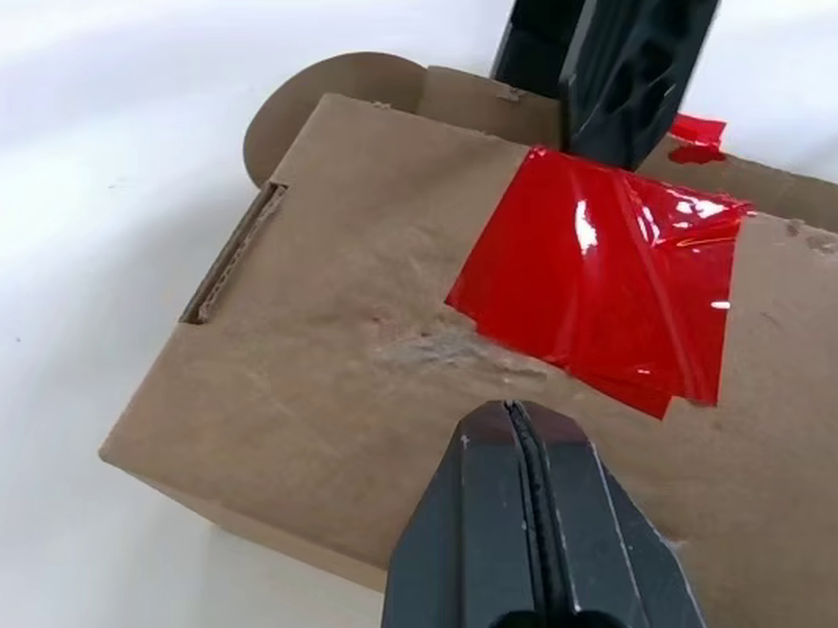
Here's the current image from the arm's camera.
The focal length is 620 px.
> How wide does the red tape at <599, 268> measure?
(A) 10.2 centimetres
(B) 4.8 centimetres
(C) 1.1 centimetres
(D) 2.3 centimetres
B
